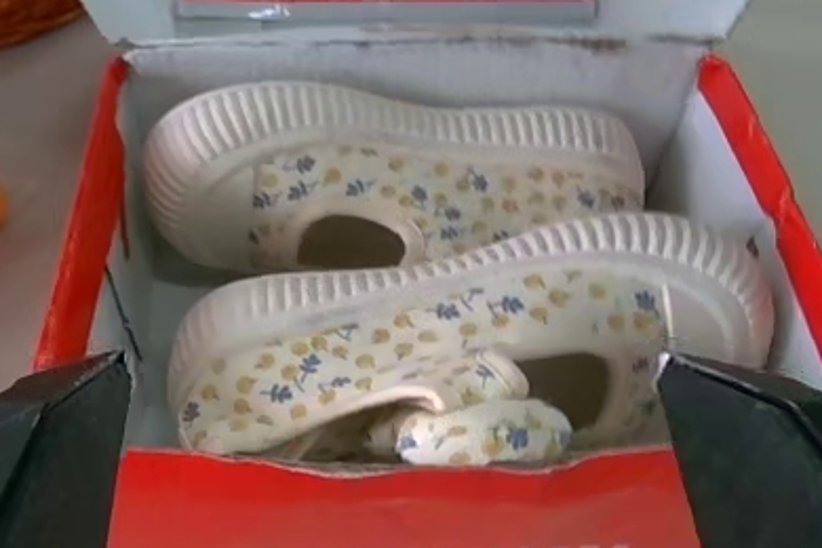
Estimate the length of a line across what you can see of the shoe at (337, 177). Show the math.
Real span ≈ 14.9 cm
Endpoints: (144, 177), (641, 177)
Apparent span = 641 − 144 = 497 px
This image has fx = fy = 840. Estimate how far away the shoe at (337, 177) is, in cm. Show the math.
Distance from the camera = focal length × real span / apparent span = 840 × 14.9 / 497 = 25.2 cm
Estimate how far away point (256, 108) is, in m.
0.237
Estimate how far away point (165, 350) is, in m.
0.256
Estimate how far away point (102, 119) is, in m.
0.236
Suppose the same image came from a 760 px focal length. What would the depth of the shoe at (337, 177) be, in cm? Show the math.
Distance from the camera = focal length × real span / apparent span = 760 × 14.9 / 497 = 22.8 cm
